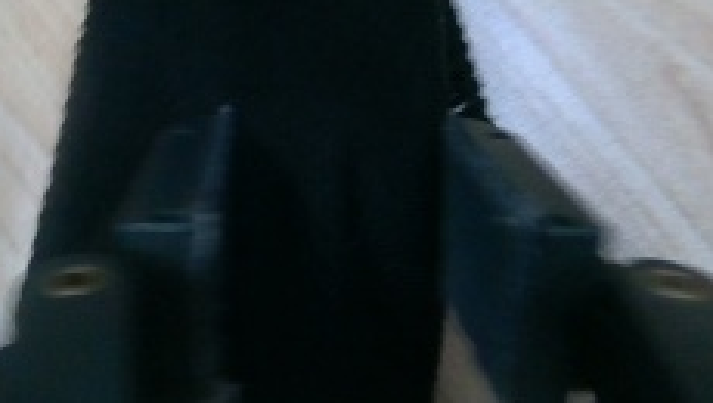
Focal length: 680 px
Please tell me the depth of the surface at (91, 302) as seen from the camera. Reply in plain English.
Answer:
6.2 cm, roughly.
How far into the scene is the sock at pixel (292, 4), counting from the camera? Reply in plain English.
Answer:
It's roughly 10.5 cm from the lens.
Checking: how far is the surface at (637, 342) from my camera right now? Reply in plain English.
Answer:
Around 6.8 cm.
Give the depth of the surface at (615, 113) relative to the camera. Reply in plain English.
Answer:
Looks like 13.0 cm.
